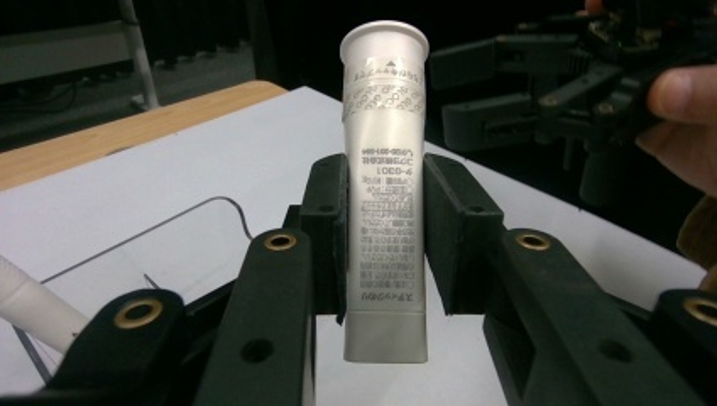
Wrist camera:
Tell me how far into the scene pixel (53,149) sits, measured from the camera. Give it in millimetres. Use a full sentence.
=> In camera coordinates, pixel (53,149) has a depth of 376 mm.
How far away does pixel (408,222) sit from the point where this was shot (millimetres)? Use a full sentence.
=> By my estimate, pixel (408,222) is 85 mm from the camera.
I want to know how far pixel (333,356) is from the camera. Give it in millimetres. Use a full sentence.
=> Pixel (333,356) lies at roughly 221 mm from the camera.
Estimate, in the real 3D scene, the distance from pixel (266,83) to pixel (408,222). Give it in millimetres. Use a full sentence.
=> A string stretched from pixel (266,83) to pixel (408,222) would measure 525 mm.
Estimate depth: pixel (207,322). Give it in millimetres. Use a full sentence.
=> The camera's distance to pixel (207,322) comes out to 65 mm.
What distance separates pixel (383,263) from the camera (millimetres)? Use a full sentence.
=> Pixel (383,263) appears at a camera distance of 85 mm.
Determine whether pixel (266,83) is positioned farther from the camera than pixel (394,171). Answer yes or no.
=> Yes
